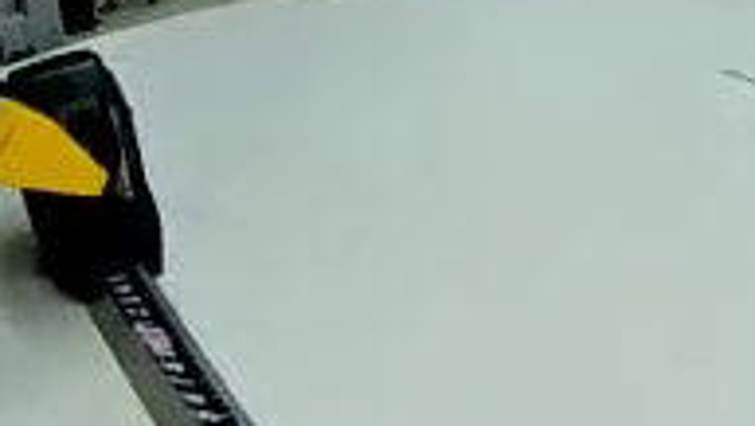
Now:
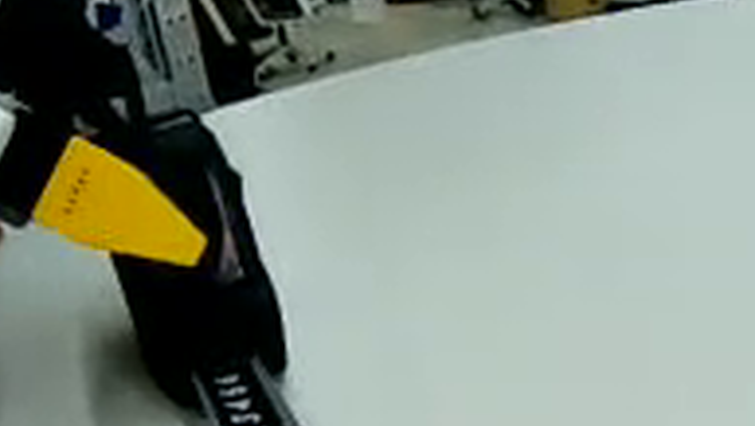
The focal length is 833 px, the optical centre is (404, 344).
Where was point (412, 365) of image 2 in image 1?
[268, 257]
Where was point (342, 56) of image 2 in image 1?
out of view
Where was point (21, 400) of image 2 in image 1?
out of view
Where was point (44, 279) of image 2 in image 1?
out of view
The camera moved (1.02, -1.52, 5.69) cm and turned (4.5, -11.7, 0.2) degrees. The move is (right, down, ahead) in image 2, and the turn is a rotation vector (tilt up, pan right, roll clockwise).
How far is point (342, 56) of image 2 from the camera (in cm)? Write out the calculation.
Same point in image 1: out of view, so can't triangulate
Depth by eye ≈ 421.9 cm
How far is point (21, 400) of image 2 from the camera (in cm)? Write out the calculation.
Same point in image 1: out of view, so can't triangulate
Depth by eye ≈ 29.0 cm
